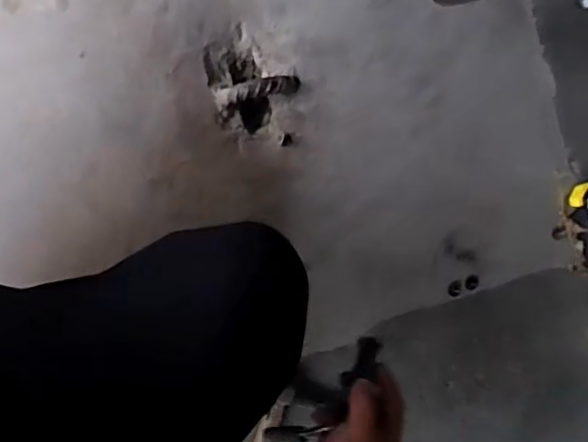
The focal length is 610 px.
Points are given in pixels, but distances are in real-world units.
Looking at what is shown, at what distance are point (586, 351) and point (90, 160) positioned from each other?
791 mm

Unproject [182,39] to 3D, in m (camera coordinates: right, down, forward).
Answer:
(-0.160, -0.252, 0.861)

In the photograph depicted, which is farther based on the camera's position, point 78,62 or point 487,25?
point 487,25

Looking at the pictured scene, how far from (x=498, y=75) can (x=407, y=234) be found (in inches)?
10.61

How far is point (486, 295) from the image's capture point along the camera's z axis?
940mm

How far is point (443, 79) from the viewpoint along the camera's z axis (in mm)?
944

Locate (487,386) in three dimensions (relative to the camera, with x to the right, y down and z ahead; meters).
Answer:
(0.291, 0.255, 0.953)

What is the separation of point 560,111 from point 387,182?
31.2 cm

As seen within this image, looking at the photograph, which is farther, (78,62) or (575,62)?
(575,62)

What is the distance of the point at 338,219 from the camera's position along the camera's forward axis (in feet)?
2.829

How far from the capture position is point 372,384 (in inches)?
24.25

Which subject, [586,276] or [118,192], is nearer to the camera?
[118,192]

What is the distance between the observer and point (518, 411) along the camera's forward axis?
97.2 centimetres

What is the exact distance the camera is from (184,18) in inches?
33.90

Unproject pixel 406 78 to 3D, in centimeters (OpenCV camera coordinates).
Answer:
(15.5, -19.8, 90.2)

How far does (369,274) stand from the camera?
0.885m

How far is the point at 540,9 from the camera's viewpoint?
101.4 centimetres

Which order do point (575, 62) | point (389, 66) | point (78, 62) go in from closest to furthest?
point (78, 62), point (389, 66), point (575, 62)

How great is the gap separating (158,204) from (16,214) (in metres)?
0.189

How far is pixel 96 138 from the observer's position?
0.812 meters

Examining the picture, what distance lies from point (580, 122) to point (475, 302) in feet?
1.062

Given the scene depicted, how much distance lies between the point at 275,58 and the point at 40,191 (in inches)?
15.04

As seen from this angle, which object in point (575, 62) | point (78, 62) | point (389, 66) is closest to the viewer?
point (78, 62)
